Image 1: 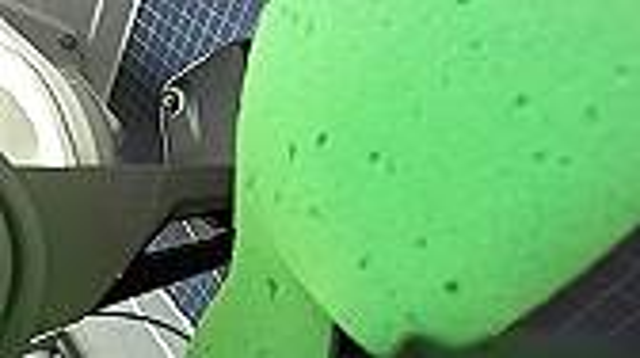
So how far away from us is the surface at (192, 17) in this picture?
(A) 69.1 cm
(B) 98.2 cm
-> (B)
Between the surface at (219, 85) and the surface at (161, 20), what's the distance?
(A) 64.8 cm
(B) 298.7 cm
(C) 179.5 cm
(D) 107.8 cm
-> (A)
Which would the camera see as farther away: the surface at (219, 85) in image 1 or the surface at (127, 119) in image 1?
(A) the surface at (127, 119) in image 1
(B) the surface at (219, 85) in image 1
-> (A)
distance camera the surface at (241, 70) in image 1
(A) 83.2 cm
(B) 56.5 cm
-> (B)
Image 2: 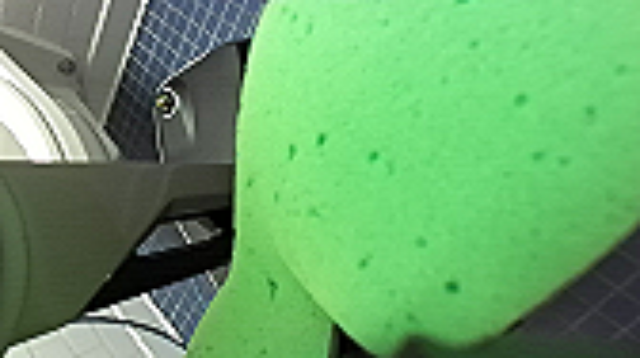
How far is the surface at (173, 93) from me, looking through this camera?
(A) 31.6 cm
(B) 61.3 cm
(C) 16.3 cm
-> (B)
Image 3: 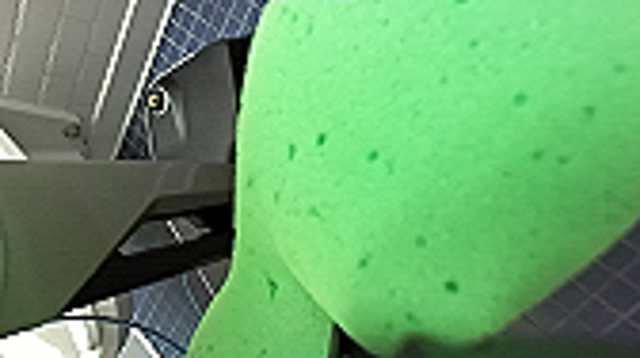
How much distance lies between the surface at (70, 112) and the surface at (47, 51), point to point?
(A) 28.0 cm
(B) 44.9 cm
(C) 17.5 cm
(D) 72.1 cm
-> (C)
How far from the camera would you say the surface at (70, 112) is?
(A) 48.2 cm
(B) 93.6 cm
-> (B)
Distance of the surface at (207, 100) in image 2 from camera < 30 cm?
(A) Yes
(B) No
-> (B)
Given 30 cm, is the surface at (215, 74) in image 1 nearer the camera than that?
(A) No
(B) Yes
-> (A)
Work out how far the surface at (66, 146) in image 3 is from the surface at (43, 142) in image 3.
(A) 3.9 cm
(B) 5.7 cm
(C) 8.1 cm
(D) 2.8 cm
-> (B)
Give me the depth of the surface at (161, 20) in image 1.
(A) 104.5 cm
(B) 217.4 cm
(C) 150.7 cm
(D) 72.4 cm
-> (A)
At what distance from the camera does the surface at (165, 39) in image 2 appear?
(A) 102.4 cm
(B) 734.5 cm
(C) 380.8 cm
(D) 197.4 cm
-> (A)
